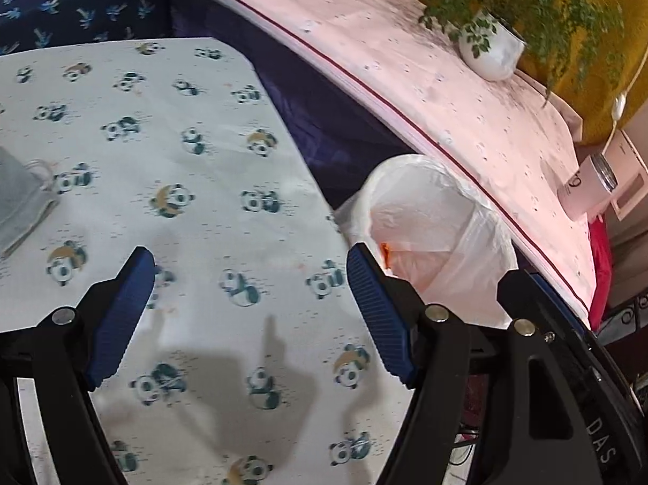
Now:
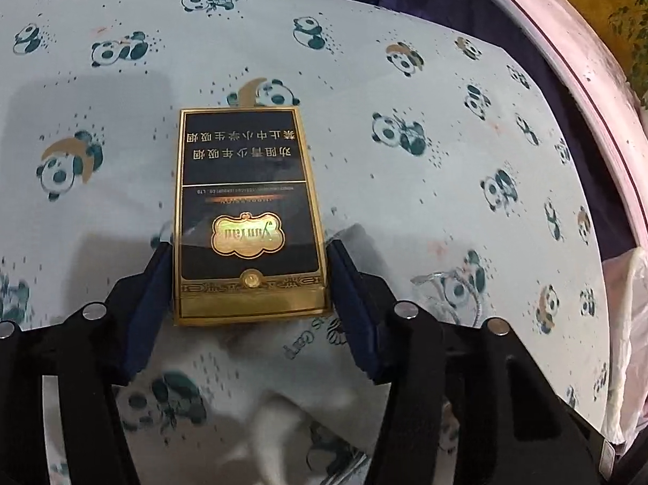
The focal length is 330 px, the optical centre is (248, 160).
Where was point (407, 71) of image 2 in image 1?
[73, 79]
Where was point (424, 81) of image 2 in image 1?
[84, 80]
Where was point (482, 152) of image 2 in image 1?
[112, 111]
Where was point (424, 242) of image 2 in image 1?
[46, 161]
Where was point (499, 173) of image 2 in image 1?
[125, 119]
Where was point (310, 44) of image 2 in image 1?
[20, 80]
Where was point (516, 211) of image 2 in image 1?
[136, 138]
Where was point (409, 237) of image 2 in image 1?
[36, 159]
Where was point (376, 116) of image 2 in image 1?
[40, 107]
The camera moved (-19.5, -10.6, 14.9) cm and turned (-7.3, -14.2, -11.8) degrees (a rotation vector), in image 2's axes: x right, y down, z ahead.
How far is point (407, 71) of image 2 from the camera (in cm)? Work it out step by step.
Match in image 1: (73, 79)
Lens distortion: too large to triangulate
Depth by eye ~ 20.0 cm
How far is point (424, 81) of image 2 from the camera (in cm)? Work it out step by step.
Match in image 1: (84, 80)
Lens distortion: too large to triangulate
Depth by eye ~ 19.9 cm
